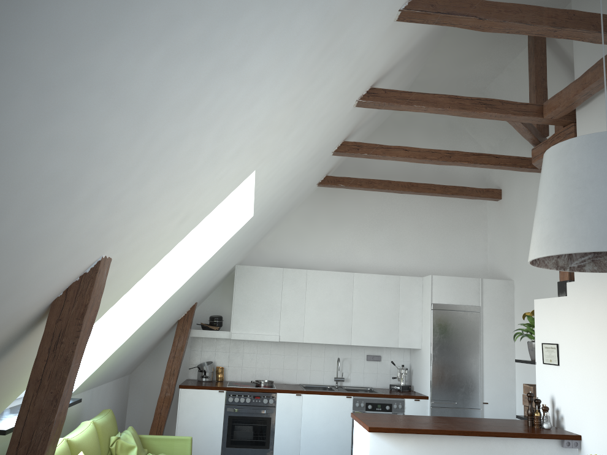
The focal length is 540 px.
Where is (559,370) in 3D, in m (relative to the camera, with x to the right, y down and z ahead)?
(2.15, 1.20, 4.56)

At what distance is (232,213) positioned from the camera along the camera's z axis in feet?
15.8

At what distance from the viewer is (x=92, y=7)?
3.60 ft

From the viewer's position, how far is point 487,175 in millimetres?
7842

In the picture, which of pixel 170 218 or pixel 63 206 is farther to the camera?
pixel 170 218

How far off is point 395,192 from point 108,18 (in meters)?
6.37

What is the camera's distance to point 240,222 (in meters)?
4.86

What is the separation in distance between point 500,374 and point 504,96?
3.42m

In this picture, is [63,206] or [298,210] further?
[298,210]

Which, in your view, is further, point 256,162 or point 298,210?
point 298,210

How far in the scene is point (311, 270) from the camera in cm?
687

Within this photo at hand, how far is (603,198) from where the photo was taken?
84.1 inches

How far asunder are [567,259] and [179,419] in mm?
4813

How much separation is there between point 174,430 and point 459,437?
3965 mm

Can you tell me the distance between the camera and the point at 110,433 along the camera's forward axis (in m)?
4.44

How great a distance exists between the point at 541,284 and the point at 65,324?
5.37 metres

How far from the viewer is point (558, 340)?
4605 millimetres

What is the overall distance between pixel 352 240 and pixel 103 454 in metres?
4.23

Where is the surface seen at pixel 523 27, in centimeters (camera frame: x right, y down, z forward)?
(135, -123, 333)

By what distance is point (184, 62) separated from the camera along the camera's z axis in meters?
1.59

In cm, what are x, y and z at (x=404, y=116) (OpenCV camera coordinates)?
(147, -161, 788)

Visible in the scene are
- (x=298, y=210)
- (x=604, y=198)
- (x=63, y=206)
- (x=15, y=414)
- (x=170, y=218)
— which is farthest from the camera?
(x=298, y=210)

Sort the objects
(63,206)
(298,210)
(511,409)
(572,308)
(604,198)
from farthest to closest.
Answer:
(298,210) > (511,409) > (572,308) > (604,198) > (63,206)
